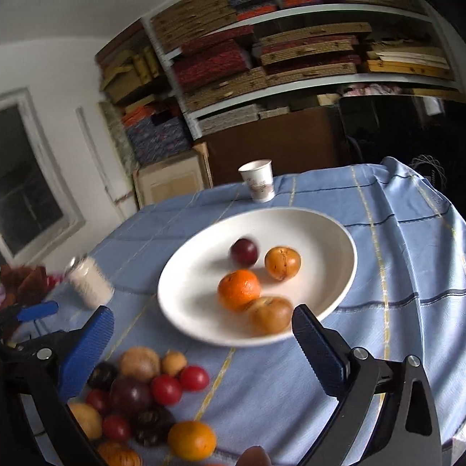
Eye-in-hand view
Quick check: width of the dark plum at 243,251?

0.037 m

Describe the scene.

A table covered with a blue cloth holds a white plate with four pieces of fruit on it, and more fruit is piled in front of the plate. A paper cup stands behind the plate, and shelves stacked with flat boxes or boards fill the background. The gripper's two fingers reach in from the bottom of the view.

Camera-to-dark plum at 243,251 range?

0.283 m

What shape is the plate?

The plate is round.

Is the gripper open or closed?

It is open.

